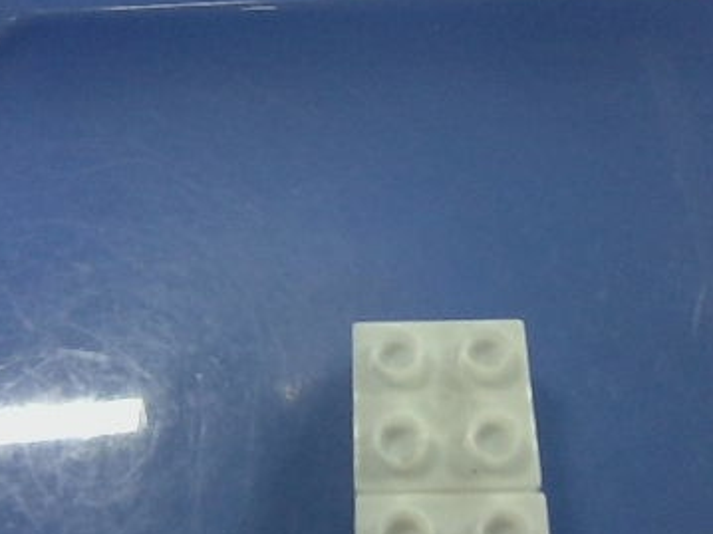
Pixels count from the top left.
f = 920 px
Operator: How far does point (642,519) lie from the point of view of this shot? Answer in centimeters. Number only.
Robot: 17.2
Operator: Please report the distance between the lens and point (243,350). Answer in centimeters. Number only.
Robot: 19.1
Operator: Tell me whether point (684,32) is closer to the camera than point (493,265). Yes or no?
Robot: no
Operator: How much distance separates the camera from point (155,169)? Answer in centimeters. Number only.
Robot: 21.3
